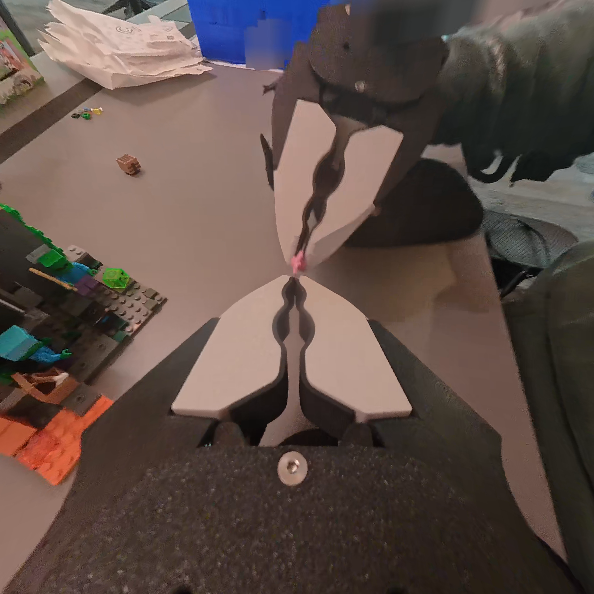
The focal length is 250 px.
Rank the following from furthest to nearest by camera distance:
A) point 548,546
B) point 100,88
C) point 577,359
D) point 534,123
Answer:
point 100,88 > point 534,123 > point 577,359 > point 548,546

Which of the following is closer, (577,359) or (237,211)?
(577,359)

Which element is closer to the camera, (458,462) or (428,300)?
(458,462)

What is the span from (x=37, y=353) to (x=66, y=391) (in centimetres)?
3.0

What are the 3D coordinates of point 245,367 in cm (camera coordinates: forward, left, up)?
(7.5, 1.6, -2.1)

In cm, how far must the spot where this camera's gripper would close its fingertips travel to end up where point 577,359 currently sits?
19.6

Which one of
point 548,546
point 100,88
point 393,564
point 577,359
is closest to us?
point 393,564

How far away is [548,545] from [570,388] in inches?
3.59

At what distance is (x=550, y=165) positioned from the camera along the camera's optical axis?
0.808 m

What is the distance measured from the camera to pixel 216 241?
0.251 metres

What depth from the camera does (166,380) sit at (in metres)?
0.070

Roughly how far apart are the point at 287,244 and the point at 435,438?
0.377 feet

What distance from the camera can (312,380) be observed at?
7.1 centimetres

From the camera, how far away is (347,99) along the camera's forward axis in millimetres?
141

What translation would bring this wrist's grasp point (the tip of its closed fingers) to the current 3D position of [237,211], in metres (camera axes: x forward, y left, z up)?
(0.131, 0.064, 0.085)

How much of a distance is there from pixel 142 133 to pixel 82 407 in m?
0.354

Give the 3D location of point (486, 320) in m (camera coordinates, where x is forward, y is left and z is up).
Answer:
(0.217, -0.165, -0.021)

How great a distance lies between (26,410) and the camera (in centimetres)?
16.0

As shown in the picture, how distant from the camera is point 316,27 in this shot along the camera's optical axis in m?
0.134

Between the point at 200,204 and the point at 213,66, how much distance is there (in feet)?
1.267

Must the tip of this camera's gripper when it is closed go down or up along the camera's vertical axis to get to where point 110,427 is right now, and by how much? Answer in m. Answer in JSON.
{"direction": "down", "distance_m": 0.040}

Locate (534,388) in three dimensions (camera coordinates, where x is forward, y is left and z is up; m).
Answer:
(0.186, -0.177, -0.068)

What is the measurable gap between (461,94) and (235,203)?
221mm

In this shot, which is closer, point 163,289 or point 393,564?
point 393,564

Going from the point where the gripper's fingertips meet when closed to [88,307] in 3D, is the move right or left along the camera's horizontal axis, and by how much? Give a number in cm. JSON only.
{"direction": "left", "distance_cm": 15.5}

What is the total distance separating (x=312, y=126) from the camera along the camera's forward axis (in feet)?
0.458

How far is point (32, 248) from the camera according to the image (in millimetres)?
181
